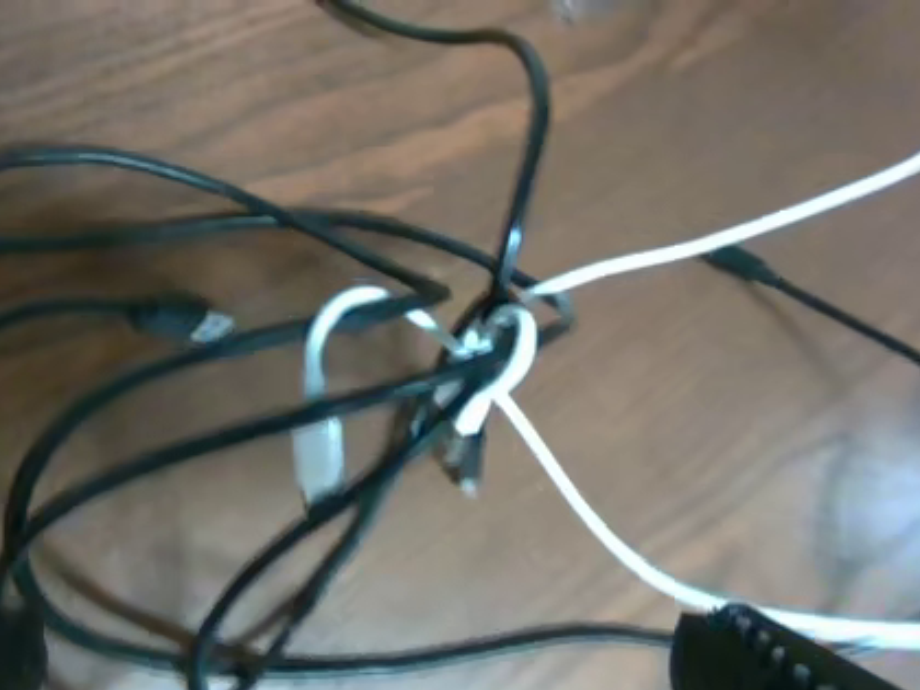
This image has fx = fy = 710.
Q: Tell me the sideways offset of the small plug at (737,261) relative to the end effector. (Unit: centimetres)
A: 16.3 right
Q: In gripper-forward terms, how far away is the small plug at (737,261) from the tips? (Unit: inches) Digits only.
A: 9.2
